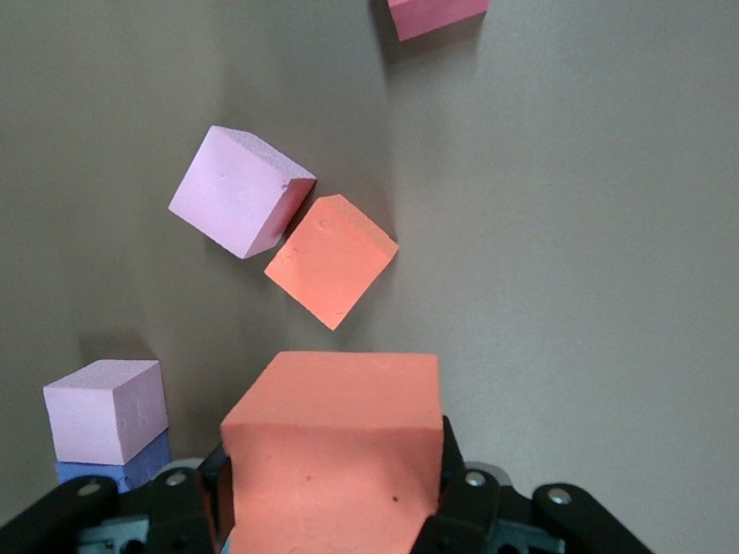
Give the depth of the orange block near (x=335, y=450) relative to the camera. Use millimetres. Just the number.
=> 118
Find the distance between the spot at pixel (x=297, y=458) and the camera. Use millimetres. Just the number.
=> 119
camera to the spot at pixel (x=617, y=70) longer than camera to the spot at pixel (x=64, y=456)? Write 1 for yes and 0 for no.
=> 0
